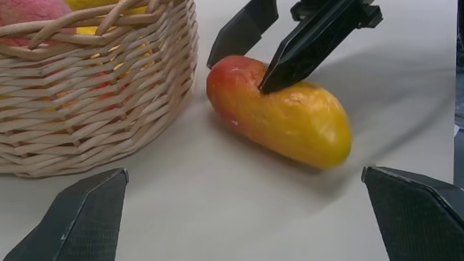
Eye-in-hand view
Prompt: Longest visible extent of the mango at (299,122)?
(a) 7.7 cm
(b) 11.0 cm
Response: b

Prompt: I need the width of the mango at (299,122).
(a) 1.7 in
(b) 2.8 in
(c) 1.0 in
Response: a

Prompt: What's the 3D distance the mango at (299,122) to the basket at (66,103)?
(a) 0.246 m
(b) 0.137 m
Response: b

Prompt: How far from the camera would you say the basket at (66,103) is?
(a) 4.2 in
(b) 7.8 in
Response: b

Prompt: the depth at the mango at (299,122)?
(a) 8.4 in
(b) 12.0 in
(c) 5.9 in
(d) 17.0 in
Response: a

